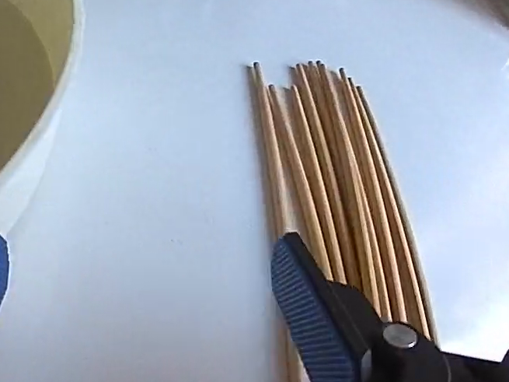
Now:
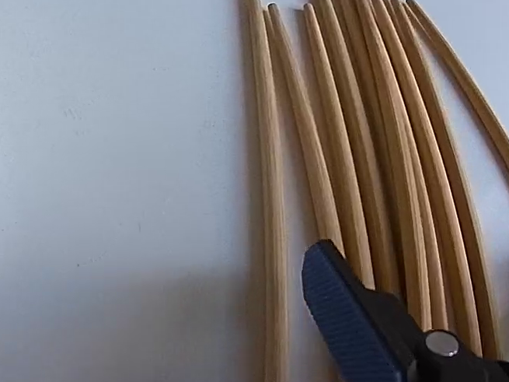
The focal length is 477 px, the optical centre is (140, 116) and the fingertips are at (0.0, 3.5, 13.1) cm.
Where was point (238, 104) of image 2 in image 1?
[255, 155]
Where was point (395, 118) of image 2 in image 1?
[350, 170]
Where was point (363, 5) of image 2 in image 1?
[328, 87]
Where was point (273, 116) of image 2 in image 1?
[279, 170]
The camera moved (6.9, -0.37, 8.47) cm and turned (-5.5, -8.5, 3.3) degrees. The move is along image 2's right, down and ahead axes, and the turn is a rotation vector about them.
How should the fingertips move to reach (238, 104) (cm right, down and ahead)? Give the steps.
Match in image 1: (255, 155)
Lens distortion: small
Corrected for the turn = (255, 155) rotated by (5.5, 8.5, -3.3) degrees = (334, 101)
Parallax in x = 334 − 238 = 96 px
Pixels from centre = 334 − 140 = 194 px
Depth = (focal length × move right − pixels from centre × move ahead) ÷ parallax = (477 × 6.9 − 194 × 8.47) ÷ 96 = (3291.3 − 1643.18) ÷ 96 = 1648.12 ÷ 96 = 17.2 cm
Right of the camera = (x − centre x) × depth ÷ focal length = (238 − 140) × 17.2 ÷ 477 = 3.5 cm
Down from the camera = (y − centre y) × depth ÷ focal length = (104 − 116) × 17.2 ÷ 477 = -0.4 cm
From the fingertips = (right, down, depth) − fingertips = (3.5, -0.4, 17.2) − (0.0, 3.5, 13.1) = (3.5, -3.9, 4.1) cm
Would the fingertips close on that exact spot? no
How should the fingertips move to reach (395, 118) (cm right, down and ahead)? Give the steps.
Match in image 1: (350, 170)
Lens distortion: large, but it has little effect on this depth
Corrected for the turn = (350, 170) rotated by (5.5, 8.5, -3.3) degrees = (441, 111)
Parallax in x = 441 − 395 = 46 px
Pixels from centre = 441 − 140 = 301 px
Depth = (focal length × move right − pixels from centre × move ahead) ÷ parallax = (477 × 6.9 − 301 × 8.47) ÷ 46 = (3291.3 − 2549.47) ÷ 46 = 741.83 ÷ 46 = 16.1 cm
Right of the camera ≈ 9.6 cm
Down from the camera ≈ 0.1 cm
From the fingertips = (right, down, depth) − fingertips = (9.6, 0.1, 16.1) − (0.0, 3.5, 13.1) = (9.6, -3.4, 3.0) cm
Would the fingertips close on that exact spot? no
